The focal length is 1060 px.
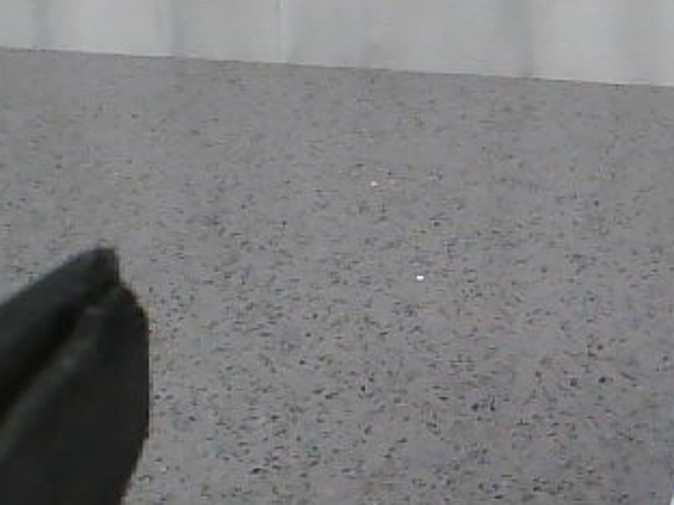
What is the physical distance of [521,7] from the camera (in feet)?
2.354

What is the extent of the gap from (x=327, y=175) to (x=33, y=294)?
1.736 ft

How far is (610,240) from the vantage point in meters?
0.544

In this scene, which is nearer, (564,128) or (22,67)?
(564,128)

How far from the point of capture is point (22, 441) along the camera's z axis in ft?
0.280

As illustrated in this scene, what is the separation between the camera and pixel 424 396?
1.464 feet

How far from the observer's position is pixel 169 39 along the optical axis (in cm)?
78.7

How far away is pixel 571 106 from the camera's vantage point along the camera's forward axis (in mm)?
696

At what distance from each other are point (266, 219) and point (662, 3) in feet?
1.049

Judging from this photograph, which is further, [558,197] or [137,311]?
[558,197]

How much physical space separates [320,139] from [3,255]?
0.197 meters

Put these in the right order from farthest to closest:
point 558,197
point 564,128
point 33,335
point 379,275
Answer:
1. point 564,128
2. point 558,197
3. point 379,275
4. point 33,335

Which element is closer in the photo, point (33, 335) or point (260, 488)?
point (33, 335)

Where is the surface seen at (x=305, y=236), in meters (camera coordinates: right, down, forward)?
(-0.016, -0.009, 0.562)

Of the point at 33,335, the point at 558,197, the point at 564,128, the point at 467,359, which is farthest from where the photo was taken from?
the point at 564,128

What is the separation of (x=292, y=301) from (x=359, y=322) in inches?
1.45

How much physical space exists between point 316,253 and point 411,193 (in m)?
0.081

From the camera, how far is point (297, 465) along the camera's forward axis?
1.367 feet

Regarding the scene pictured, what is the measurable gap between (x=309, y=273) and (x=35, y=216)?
159 mm

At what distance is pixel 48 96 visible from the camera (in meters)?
0.737

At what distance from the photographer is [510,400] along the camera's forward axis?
440 mm

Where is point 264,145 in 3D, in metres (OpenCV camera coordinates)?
(-0.044, -0.065, 0.657)

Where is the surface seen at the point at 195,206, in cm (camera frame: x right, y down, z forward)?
(-7.6, -2.6, 59.6)
